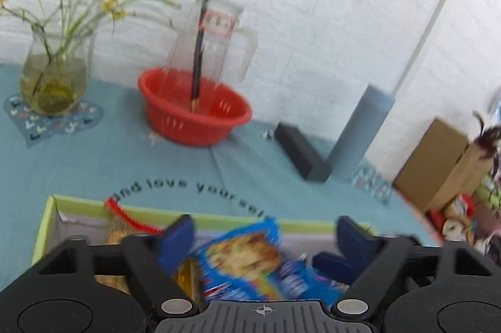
Where should a highlight box go to cover the grey cylinder near (371, 111), left or right? Format: JSON
=> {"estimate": "right"}
Is the box near (447, 165) closer to the image's left edge than to its right edge? Format: JSON
=> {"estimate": "no"}
Looking at a transparency of this image from the side where it reads correctly, is the grey cylinder near (371, 111) to the left or right? Format: JSON
=> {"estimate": "right"}
